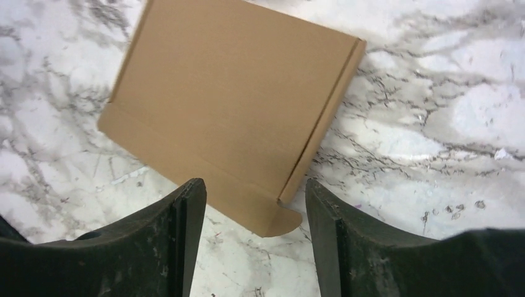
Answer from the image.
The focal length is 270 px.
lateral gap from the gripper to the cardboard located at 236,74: 1.7 cm left
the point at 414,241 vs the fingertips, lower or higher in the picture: lower
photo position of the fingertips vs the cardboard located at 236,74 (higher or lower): lower
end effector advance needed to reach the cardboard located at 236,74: 10.5 cm
